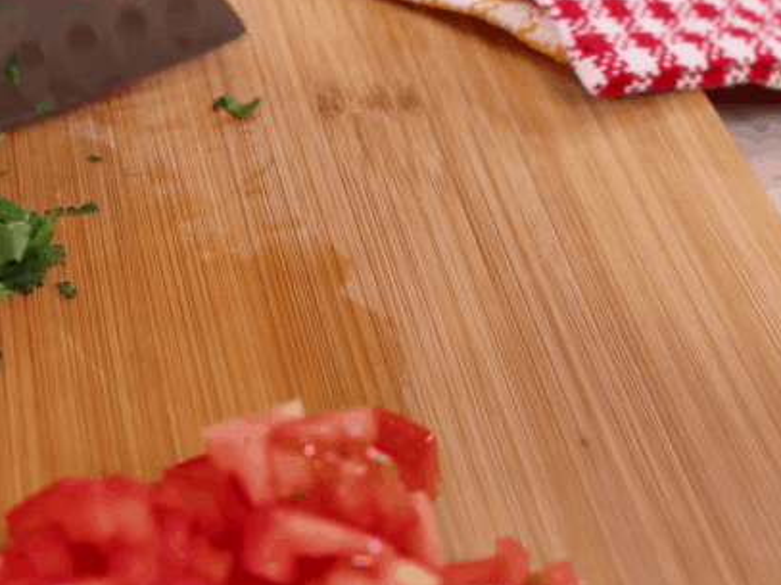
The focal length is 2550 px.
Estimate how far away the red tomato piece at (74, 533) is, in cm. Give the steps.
Opposite edges: (7, 533), (160, 533)
Real size ≈ 2.5 cm
Apparent size = 160 - 7 = 153 px
Depth = focal length · real size / apparent size = 2550 · 2.5 / 153 = 41.7 cm
